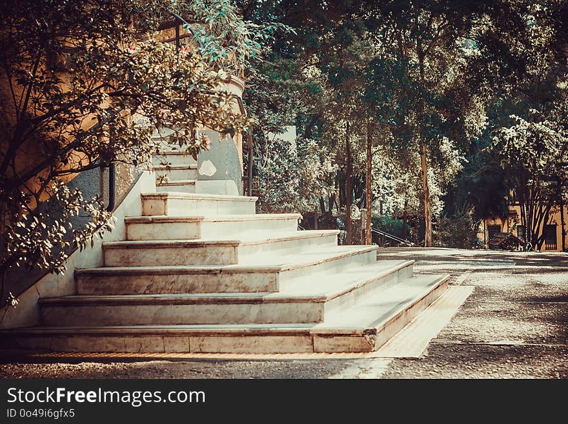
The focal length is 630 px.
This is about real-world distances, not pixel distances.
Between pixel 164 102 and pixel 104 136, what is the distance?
671mm

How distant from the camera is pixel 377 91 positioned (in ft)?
55.9

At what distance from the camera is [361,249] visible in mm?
7090

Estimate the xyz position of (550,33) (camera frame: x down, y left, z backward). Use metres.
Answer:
(-4.54, -6.78, -15.98)

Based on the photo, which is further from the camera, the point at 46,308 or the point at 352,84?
the point at 352,84

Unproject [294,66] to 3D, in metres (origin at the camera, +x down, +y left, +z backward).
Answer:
(-3.47, -0.24, -15.02)

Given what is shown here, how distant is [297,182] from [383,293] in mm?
8875

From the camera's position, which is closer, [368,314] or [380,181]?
[368,314]

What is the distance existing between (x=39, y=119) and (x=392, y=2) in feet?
45.3

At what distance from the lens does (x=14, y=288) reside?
484 centimetres

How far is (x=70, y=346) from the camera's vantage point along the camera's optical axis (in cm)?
457

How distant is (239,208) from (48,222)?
2466mm

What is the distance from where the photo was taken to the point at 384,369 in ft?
12.1

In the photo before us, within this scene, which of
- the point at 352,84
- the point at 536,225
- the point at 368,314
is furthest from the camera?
the point at 536,225

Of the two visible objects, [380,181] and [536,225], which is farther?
[536,225]

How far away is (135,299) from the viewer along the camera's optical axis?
15.4 ft

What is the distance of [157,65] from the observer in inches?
167

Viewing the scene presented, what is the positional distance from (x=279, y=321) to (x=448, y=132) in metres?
14.3

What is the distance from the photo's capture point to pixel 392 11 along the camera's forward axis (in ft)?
53.9

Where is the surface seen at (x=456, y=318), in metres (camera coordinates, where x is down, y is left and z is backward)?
(0.94, -1.52, -5.55)

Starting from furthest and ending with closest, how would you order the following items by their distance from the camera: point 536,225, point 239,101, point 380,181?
1. point 536,225
2. point 380,181
3. point 239,101

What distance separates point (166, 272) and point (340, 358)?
63.9 inches

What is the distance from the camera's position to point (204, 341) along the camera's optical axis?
4359 millimetres
